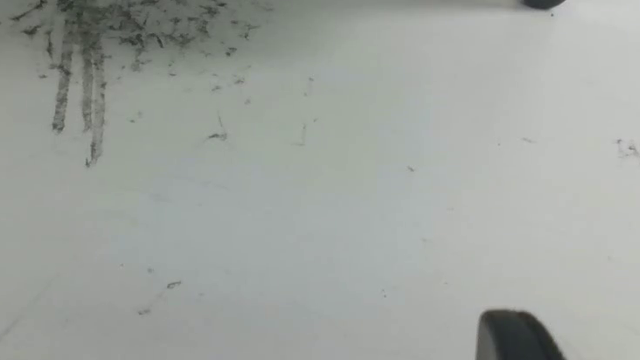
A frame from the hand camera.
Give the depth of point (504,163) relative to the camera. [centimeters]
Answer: 31.4
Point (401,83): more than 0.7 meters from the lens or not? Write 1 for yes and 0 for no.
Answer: 0
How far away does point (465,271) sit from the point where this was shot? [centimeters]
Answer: 27.3
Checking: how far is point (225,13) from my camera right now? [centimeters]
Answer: 36.3
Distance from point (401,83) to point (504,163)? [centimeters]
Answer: 5.8
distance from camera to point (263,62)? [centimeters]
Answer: 34.1
